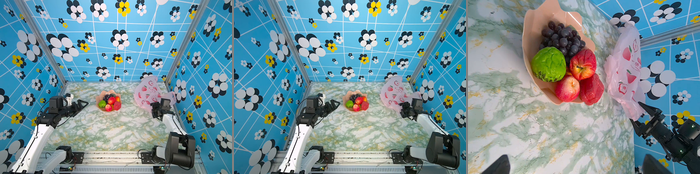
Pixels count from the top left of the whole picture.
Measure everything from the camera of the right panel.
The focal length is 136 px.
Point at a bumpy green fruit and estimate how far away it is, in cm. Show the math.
Pixel: (548, 64)
Endpoints: (545, 47), (552, 81)
Apparent size = √((552 - 545)² + (81 - 47)²) = 35 px
Real size ≈ 6.8 cm
Distance from the camera = focal length · real size / apparent size = 136 · 6.8 / 35 = 26.4 cm
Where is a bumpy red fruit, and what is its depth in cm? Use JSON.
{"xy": [591, 89], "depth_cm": 34.4}
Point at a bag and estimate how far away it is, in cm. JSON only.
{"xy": [636, 112], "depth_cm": 55.6}
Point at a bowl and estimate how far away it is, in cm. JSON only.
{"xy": [540, 18], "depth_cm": 33.2}
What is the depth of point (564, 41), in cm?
30.5
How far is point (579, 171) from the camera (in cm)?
42.9
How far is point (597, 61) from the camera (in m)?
0.57
